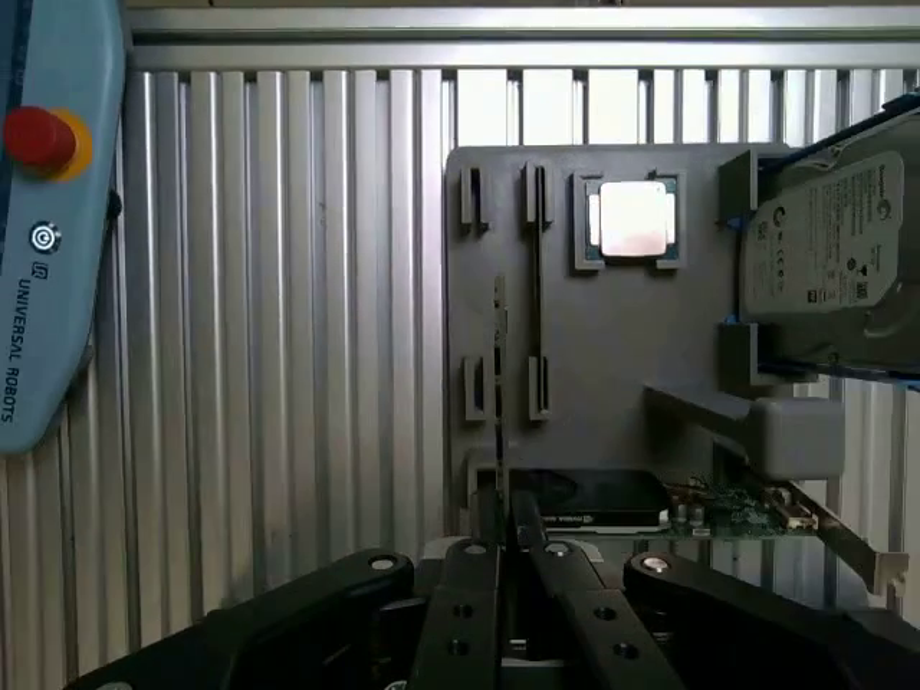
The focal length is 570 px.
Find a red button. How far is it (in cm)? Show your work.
Position in the image: (39, 140)
Endpoints: (30, 165), (48, 112)
Apparent span = sqrt((48 - 30)**2 + (165 - 112)**2) = 56 px
True span ~ 2.8 cm
Distance = focal length * true span / apparent span = 570 * 2.8 / 56 = 28.5 cm
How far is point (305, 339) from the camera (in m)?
0.345
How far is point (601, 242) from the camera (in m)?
0.323
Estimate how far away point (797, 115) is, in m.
0.343
